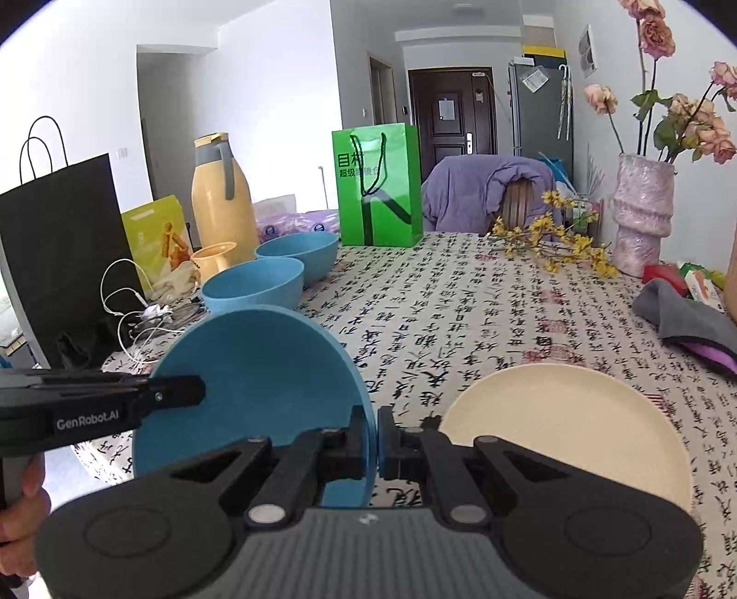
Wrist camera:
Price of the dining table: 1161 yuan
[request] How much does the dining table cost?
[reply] 1161 yuan
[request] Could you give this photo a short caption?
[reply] Robot gripper at a cluttered dining table
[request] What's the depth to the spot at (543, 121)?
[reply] 7.5 ft.
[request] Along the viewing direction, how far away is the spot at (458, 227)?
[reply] 4.1 ft.
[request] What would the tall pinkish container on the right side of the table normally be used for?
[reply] It is a vase, normally used for holding and displaying flowers.
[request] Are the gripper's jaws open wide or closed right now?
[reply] The jaws are closed, or very nearly so.
